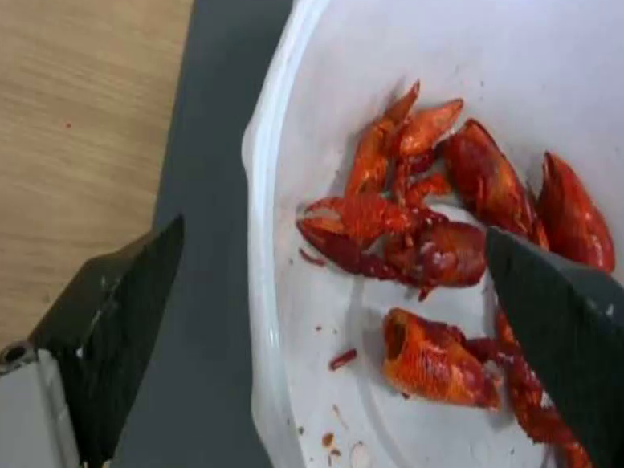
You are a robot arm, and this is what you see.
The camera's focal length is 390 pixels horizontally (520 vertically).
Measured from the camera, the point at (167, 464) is 16.3 cm away.
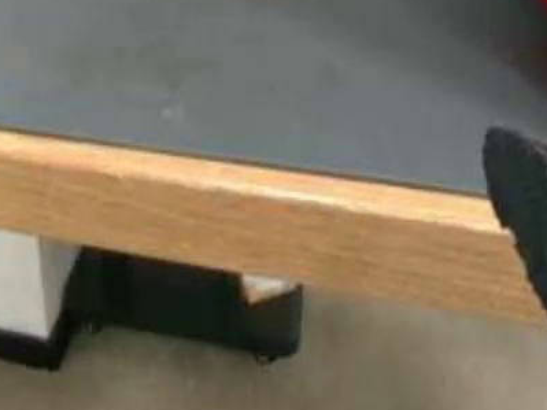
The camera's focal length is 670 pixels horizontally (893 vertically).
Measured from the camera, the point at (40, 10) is 30.3 cm away.
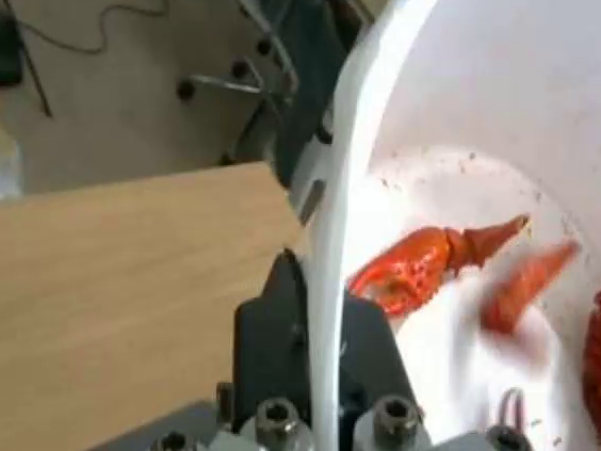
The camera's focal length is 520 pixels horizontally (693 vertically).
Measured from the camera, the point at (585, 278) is 23.5 cm away.
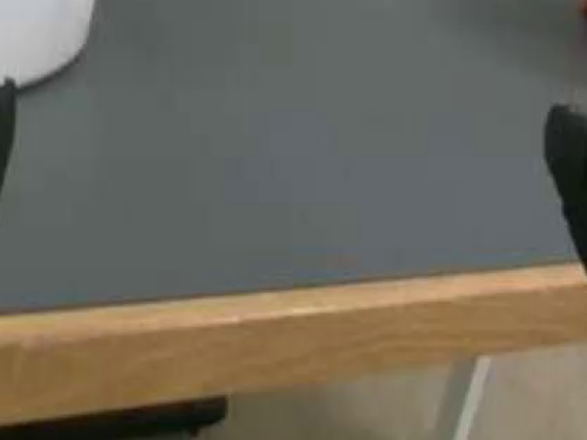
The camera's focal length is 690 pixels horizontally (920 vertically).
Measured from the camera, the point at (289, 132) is 34.6 cm away.
